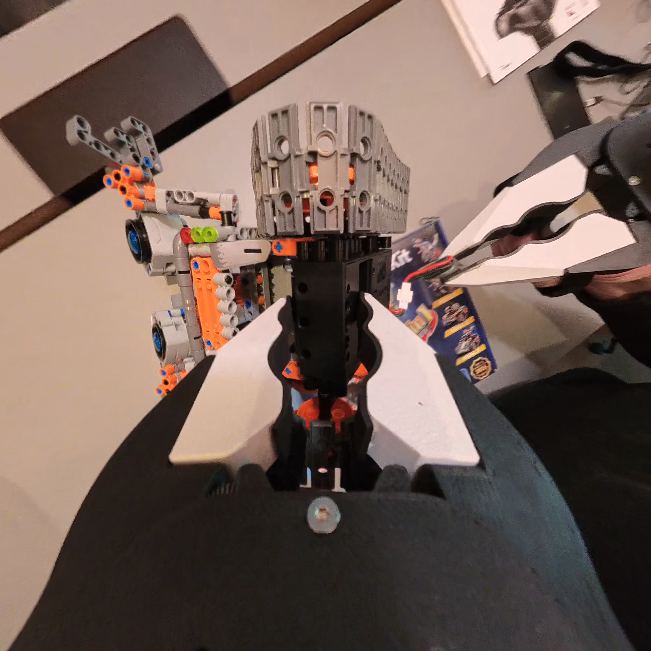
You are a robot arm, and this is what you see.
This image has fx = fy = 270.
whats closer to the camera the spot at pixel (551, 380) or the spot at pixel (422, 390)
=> the spot at pixel (422, 390)
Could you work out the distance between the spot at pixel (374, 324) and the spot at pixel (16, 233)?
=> 0.460 meters
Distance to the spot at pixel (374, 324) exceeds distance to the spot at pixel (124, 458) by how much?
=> 0.045 meters
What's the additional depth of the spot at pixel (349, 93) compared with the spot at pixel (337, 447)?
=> 0.245 meters
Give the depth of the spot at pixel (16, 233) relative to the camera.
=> 0.327 meters
